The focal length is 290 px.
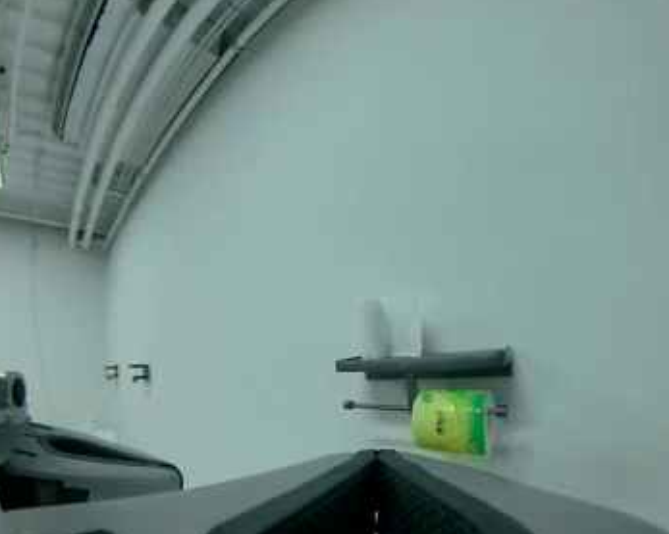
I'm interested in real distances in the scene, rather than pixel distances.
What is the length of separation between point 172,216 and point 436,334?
4.991 feet

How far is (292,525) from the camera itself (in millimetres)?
58

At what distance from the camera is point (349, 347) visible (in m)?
0.59

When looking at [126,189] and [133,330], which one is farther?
[126,189]

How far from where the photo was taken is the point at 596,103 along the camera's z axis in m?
0.32

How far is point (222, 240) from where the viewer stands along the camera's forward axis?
3.438 ft

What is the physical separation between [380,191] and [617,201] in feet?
1.40

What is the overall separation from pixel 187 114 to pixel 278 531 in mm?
2083

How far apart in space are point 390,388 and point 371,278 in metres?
0.22

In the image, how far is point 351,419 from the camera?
0.56 meters

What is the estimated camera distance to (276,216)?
32.99 inches

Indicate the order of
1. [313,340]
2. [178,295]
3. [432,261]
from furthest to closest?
[178,295], [313,340], [432,261]

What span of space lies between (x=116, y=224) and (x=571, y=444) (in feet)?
12.05

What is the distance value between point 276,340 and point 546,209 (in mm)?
675

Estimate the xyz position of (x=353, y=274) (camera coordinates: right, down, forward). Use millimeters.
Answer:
(40, 16, 612)

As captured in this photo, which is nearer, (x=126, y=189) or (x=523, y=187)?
(x=523, y=187)

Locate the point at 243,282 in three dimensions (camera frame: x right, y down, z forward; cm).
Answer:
(-28.3, 4.5, 90.6)

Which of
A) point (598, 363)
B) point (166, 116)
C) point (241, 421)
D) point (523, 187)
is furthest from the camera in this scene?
point (166, 116)

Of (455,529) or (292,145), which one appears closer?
(455,529)

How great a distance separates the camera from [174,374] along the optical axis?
1237 millimetres

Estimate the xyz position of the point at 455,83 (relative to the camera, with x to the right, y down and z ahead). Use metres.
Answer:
(0.229, -0.374, 0.509)

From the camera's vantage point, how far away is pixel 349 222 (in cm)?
64.2

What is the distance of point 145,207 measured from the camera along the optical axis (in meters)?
2.01
